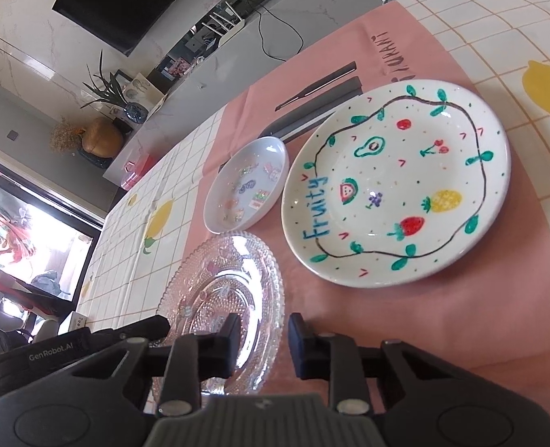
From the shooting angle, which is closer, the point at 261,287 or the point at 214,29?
the point at 261,287

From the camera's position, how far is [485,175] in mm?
120

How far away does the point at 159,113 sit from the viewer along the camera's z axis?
5.823 ft

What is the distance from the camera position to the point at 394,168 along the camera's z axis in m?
0.165

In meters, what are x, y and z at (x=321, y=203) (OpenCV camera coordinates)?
(0.030, -0.013, 0.193)

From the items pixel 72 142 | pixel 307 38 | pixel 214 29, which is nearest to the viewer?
pixel 307 38

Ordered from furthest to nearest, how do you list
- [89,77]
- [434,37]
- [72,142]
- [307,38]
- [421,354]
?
1. [72,142]
2. [89,77]
3. [307,38]
4. [434,37]
5. [421,354]

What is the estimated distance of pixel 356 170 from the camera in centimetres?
18.6

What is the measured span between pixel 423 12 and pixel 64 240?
3.327 meters

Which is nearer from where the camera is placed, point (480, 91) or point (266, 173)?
point (480, 91)

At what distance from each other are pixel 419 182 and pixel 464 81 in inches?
3.70

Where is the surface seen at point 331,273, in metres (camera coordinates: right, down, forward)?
(0.029, 0.025, 0.152)

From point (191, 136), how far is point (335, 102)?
1.026 ft

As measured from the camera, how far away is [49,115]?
1.970 m

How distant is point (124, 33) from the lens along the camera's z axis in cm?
140.8

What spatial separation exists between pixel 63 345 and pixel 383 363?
0.609 feet

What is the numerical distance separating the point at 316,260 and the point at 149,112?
82.31 inches

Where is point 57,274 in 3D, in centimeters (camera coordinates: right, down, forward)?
(-228.9, 49.3, 256.1)

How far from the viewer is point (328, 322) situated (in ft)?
0.499

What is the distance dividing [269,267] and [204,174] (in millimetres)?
217

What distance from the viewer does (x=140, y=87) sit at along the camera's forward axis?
5.924 ft

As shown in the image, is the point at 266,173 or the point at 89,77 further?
the point at 89,77

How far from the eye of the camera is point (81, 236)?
248.9 centimetres
